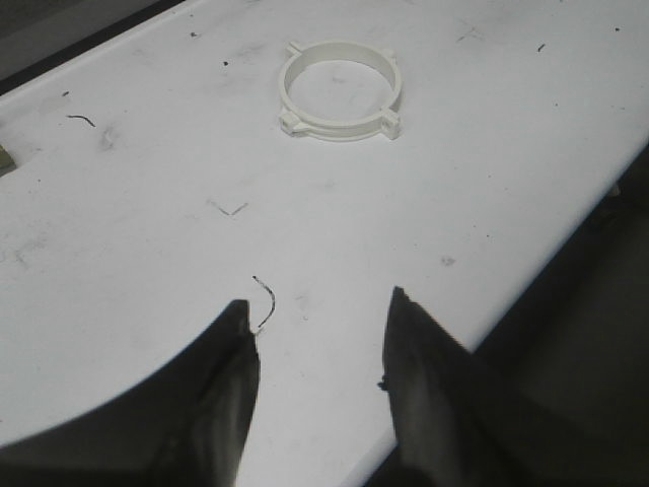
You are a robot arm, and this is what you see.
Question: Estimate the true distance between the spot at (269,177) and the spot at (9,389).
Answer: Straight-line distance, the spot at (269,177) to the spot at (9,389): 24.3 centimeters.

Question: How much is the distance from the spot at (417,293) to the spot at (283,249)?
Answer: As the crow flies, the spot at (417,293) to the spot at (283,249) is 10.9 centimeters.

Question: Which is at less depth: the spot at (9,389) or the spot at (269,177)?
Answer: Of the spot at (9,389) and the spot at (269,177), the shallower in depth is the spot at (9,389).

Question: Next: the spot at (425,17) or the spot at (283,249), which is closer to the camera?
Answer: In the depth comparison of the spot at (425,17) and the spot at (283,249), the closer one is the spot at (283,249).

